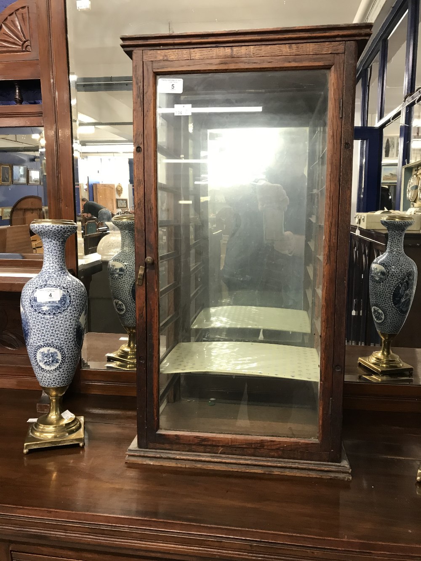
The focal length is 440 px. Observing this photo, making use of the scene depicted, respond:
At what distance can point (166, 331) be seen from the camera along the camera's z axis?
3.67 feet

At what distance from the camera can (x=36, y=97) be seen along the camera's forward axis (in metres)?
1.48

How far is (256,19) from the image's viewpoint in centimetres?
145

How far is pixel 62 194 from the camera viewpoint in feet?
4.67

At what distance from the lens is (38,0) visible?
4.40ft

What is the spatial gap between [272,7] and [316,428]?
1.32 meters

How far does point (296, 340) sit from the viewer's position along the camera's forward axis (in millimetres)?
1119

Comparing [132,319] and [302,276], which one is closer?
[302,276]

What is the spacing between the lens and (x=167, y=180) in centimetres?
106

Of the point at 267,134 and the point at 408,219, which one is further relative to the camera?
the point at 408,219

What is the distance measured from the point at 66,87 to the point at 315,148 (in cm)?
84

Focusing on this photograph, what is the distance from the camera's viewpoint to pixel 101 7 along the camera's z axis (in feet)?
4.82

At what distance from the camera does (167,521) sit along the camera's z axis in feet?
2.93

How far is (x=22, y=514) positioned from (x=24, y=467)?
0.58 ft

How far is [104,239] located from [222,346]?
0.57 meters

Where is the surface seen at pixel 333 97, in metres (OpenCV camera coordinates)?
(0.26, -0.39, 0.94)

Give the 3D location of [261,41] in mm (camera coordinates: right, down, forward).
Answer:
(109, -513, 943)

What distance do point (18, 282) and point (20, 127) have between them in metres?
0.51

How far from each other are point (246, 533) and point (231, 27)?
1484mm

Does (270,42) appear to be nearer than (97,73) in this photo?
Yes

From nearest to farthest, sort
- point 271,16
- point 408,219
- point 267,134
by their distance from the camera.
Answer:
1. point 267,134
2. point 408,219
3. point 271,16

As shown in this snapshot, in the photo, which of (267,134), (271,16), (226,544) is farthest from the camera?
(271,16)

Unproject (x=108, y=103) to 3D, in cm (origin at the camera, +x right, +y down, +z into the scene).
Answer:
(-32, -56, 140)
